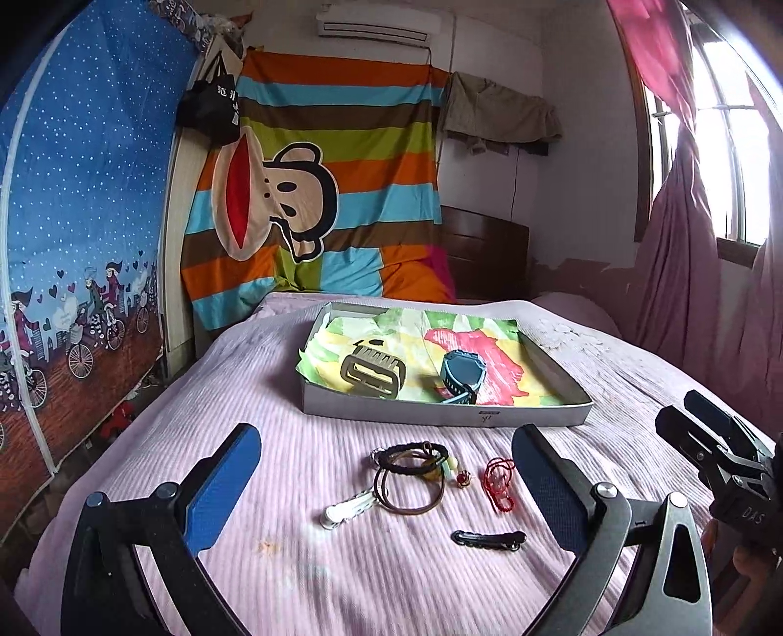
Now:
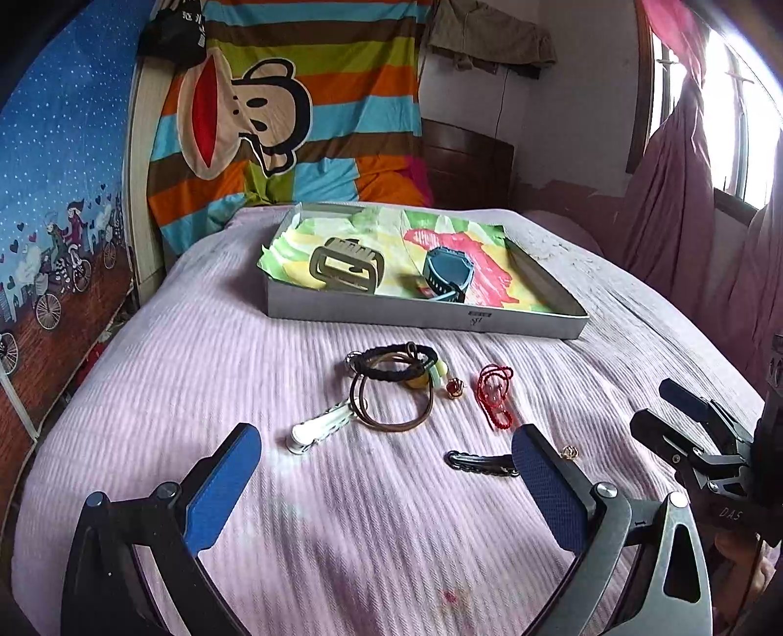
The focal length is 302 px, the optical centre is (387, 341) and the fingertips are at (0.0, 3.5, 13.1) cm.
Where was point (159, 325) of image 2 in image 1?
[208, 413]
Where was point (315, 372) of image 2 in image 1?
[345, 464]
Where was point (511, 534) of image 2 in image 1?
[505, 596]
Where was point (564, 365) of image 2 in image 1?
[566, 451]
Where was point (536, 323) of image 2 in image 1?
[542, 416]
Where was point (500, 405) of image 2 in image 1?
[504, 491]
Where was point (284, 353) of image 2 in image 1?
[319, 448]
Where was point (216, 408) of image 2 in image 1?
[262, 490]
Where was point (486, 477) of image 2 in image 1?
[487, 551]
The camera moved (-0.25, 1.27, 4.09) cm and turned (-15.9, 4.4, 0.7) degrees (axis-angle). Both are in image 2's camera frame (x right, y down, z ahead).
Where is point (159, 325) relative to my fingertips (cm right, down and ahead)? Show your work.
Match in image 1: (208, 413)
Lens distortion: too large to triangulate
Depth ~ 16.5 cm
Right of the camera ~ -15.8 cm
Down from the camera ~ -1.1 cm
From the fingertips = (right, down, depth) - fingertips = (-15.8, -1.1, 16.5) - (0.0, 3.5, 13.1) = (-15.8, -4.6, 3.4) cm
Would closing now pinch that exact spot? no
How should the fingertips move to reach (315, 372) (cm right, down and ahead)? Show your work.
Match in image 1: (345, 464)
Lens distortion: too large to triangulate
Depth ~ 19.1 cm
Right of the camera = (x - centre x) * depth / focal length = (315 - 387) * 19.1 / 302 = -4.6 cm
Down from the camera = (y - centre y) * depth / focal length = (372 - 341) * 19.1 / 302 = 2.0 cm
From the fingertips = (right, down, depth) - fingertips = (-4.6, 2.0, 19.1) - (0.0, 3.5, 13.1) = (-4.6, -1.5, 6.0) cm
Would closing now pinch that exact spot? no
